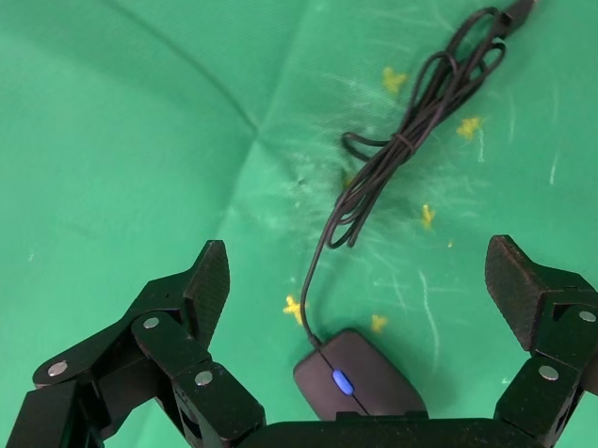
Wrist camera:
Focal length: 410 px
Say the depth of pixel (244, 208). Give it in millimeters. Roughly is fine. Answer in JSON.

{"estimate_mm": 236}

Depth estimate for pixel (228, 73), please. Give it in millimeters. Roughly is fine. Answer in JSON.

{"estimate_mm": 214}

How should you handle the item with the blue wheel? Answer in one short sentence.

Grip it gently by the sides of its body and avoid pulling on its cable.

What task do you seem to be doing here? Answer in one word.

Grasping

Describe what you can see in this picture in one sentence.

My open black gripper is over a green surface with yellow marks, where a black computer mouse with a blue scroll wheel lies with its cable bundled up.

